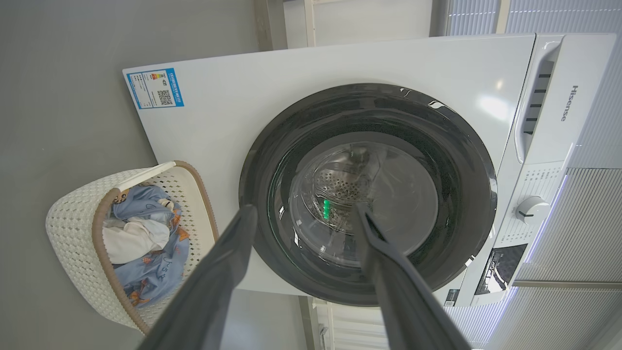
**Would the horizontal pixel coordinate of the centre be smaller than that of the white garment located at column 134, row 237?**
no

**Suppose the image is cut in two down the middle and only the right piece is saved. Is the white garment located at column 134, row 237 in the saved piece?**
no

